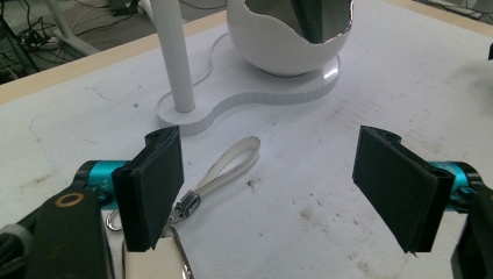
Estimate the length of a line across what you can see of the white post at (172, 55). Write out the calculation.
Physical size ~ 1.9 cm
Endpoints: (164, 57), (187, 53)
Size in the image = sqrt((187 - 164)**2 + (57 - 53)**2) = 23 px
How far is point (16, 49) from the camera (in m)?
1.191
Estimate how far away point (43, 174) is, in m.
0.212
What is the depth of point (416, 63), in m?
0.353
